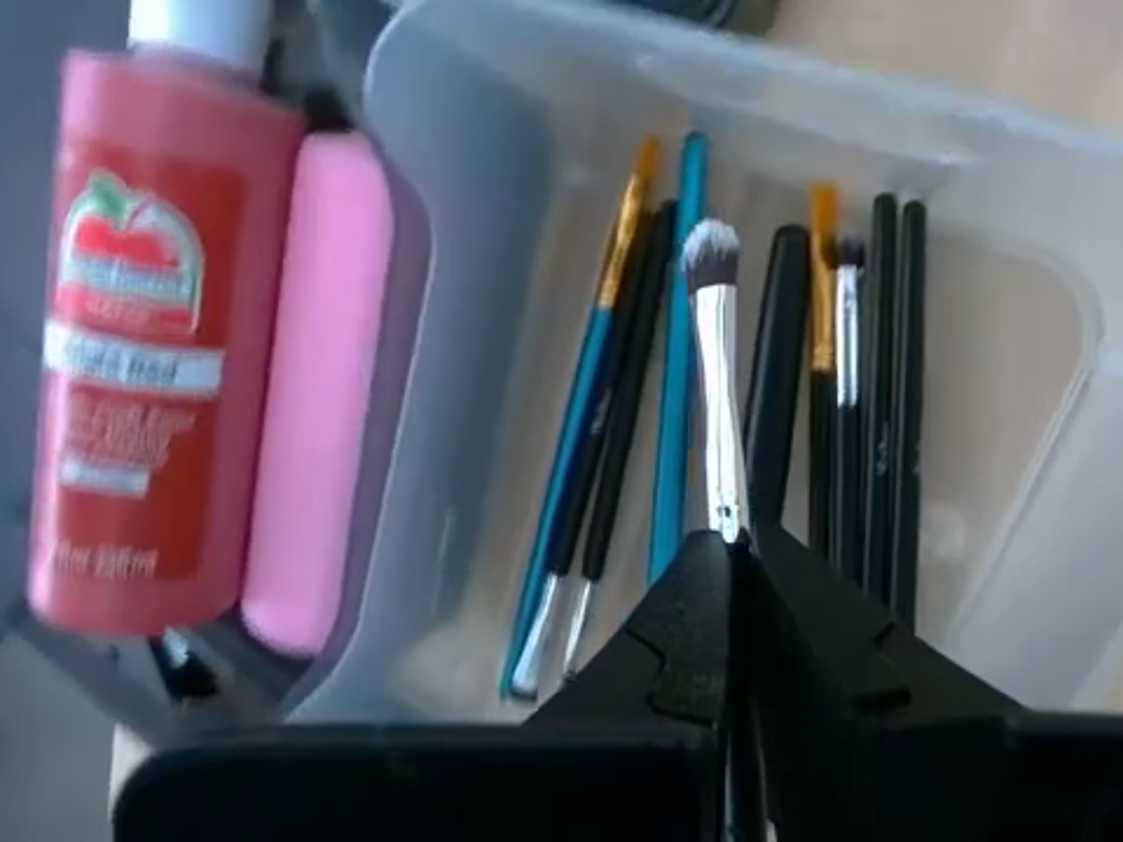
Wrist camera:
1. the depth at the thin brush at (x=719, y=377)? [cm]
12.8 cm
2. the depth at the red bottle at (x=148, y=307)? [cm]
16.8 cm
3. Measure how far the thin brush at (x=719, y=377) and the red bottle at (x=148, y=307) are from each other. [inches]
5.2 in
